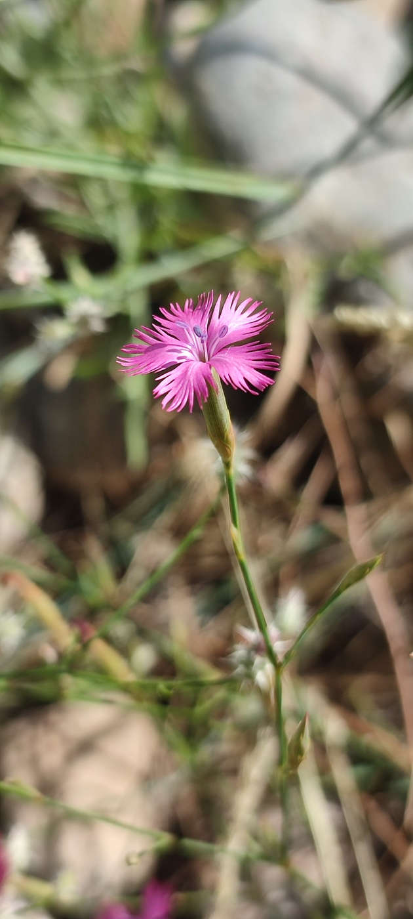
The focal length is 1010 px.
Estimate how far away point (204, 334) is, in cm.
18.2
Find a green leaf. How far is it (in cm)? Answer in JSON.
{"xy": [334, 597], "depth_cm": 19.1}
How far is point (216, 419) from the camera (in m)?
0.18
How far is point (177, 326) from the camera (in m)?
0.18
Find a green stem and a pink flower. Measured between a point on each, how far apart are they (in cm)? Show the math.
Green stem: pixel (265, 636), depth ≈ 19.3 cm
Pink flower: pixel (202, 350), depth ≈ 18.0 cm
Offset in the image plane ≈ 5.4 cm
Depth offset = 19.3 - 18.0 = 1.3 cm
Distance = √(offset in the image plane² + depth offset²) = √(5.4² + 1.3²) = 5.6 cm
